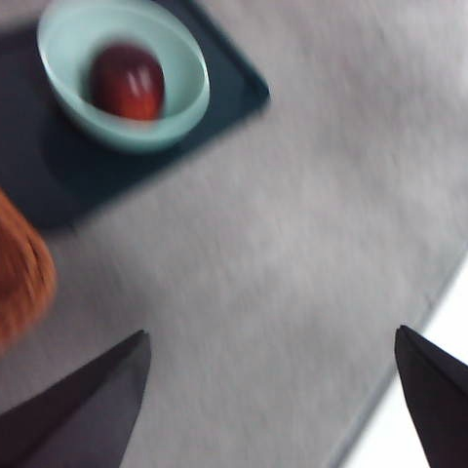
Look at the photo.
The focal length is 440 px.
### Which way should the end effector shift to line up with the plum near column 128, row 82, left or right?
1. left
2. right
1

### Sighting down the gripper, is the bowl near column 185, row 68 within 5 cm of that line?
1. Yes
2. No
2

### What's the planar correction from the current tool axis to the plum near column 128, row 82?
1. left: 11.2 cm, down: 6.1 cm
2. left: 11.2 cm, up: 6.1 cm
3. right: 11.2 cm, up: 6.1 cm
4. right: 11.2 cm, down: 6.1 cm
2

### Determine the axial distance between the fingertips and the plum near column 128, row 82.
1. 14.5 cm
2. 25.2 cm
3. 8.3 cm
2

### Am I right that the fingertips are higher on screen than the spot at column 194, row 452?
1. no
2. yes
2

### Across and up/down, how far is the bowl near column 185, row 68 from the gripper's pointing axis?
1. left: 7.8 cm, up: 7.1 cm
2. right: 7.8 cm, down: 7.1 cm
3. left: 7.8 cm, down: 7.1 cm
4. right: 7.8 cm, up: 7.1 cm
1

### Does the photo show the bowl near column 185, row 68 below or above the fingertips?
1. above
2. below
1

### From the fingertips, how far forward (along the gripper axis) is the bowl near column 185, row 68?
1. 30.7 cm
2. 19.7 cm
1

